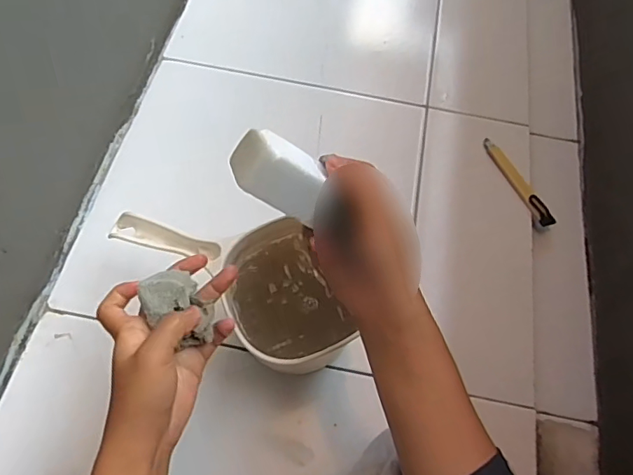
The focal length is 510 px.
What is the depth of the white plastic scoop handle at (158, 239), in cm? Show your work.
Opposite edges: (114, 224), (221, 249)
Real size ≈ 10.9 cm
Apparent size = √((221 − 114)² + (249 − 224)²) = 110 px
Depth = focal length × real size ÷ apparent size = 510 × 10.9 ÷ 110 = 50.5 cm
